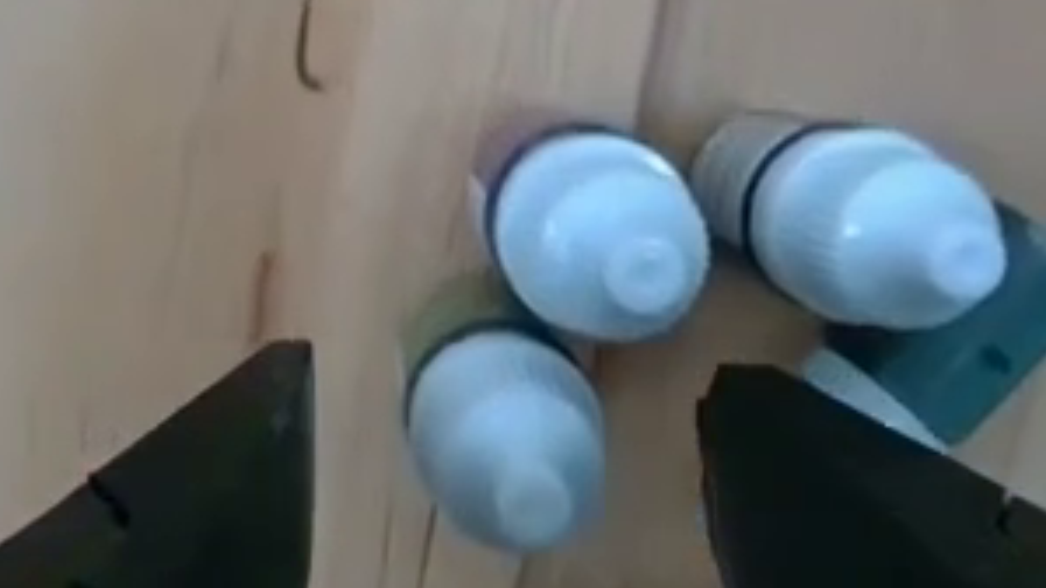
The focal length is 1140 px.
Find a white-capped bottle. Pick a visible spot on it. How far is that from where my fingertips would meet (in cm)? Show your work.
Where the fingertips would meet: at (524, 398), depth ≈ 11.0 cm
White-capped bottle: at (855, 218), depth ≈ 9.3 cm
Forward = object depth - fingertip depth = 9.3 - 11.0 = -1.7 cm
Right of the fingertips ≈ 2.6 cm
Down from the fingertips ≈ -1.8 cm
Distance = sqrt(forward^2 + right^2 + down^2) = sqrt((-1.7)^2 + 2.6^2 + (-1.8)^2) = 3.6 cm
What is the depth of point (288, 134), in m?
0.130
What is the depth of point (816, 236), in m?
0.097
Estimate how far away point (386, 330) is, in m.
0.133
